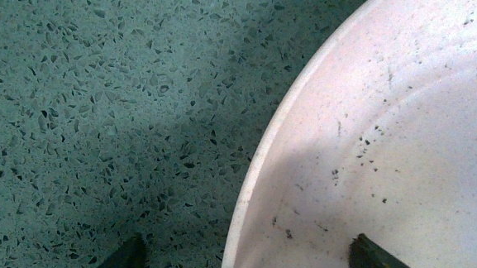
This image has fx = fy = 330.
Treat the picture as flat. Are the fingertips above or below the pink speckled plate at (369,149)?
Below

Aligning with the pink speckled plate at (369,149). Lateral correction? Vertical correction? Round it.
Right 4cm, up 2cm

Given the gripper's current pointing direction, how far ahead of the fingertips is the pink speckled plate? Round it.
2cm

